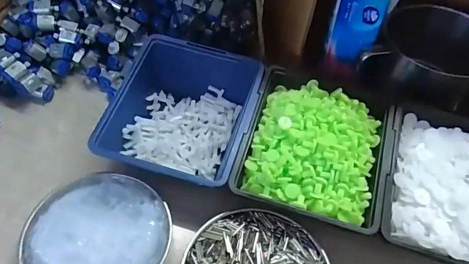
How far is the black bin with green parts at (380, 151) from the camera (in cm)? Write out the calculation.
Opposite edges: (244, 134), (386, 182)
Actual size ≈ 15.6 cm
Size in pixels = √((386 - 244)² + (182 - 134)²) = 150 px
Focal length ≈ 380 px
Depth = focal length · actual size / size in pixels = 380 · 15.6 / 150 = 39.5 cm
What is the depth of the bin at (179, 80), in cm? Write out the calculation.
Opposite edges: (117, 91), (247, 130)
Actual size ≈ 15.5 cm
Size in pixels = √((247 - 117)² + (130 - 91)²) = 136 px
Depth = focal length · actual size / size in pixels = 380 · 15.5 / 136 = 43.3 cm
